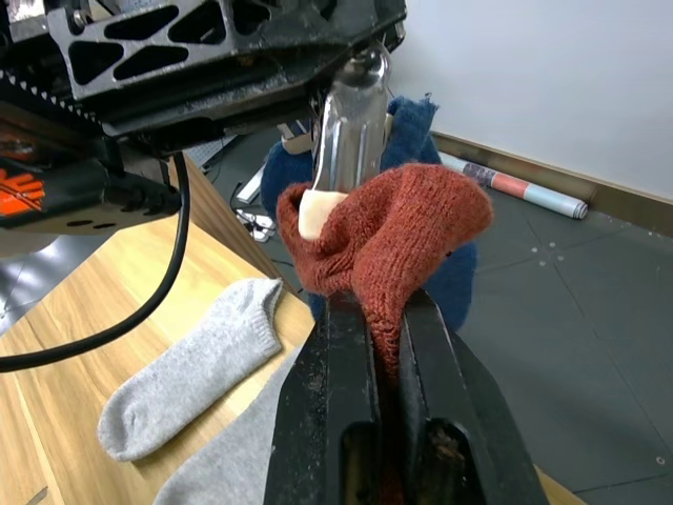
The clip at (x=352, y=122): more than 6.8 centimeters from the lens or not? yes
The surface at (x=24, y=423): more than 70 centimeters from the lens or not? no
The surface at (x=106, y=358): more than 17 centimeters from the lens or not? yes
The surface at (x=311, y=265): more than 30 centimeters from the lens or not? no
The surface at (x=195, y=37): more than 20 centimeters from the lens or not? no
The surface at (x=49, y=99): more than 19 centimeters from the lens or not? no
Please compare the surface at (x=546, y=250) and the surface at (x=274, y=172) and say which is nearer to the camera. surface at (x=274, y=172)
